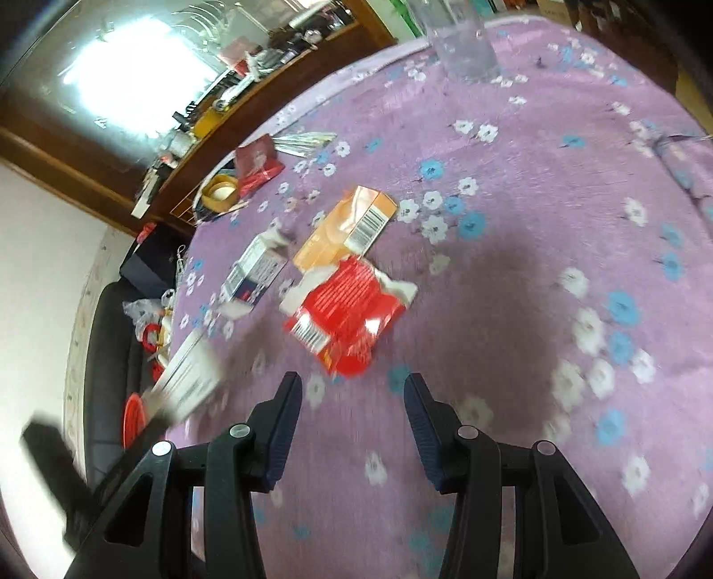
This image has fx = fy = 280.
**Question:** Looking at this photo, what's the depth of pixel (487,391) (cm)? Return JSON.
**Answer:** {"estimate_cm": 15.3}

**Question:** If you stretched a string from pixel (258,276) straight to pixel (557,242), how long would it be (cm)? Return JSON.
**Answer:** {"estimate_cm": 28.5}

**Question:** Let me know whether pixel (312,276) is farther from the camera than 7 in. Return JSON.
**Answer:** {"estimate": true}

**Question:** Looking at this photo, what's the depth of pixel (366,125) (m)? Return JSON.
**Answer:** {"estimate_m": 0.317}

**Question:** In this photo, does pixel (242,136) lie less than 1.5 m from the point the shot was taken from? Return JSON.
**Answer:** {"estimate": true}

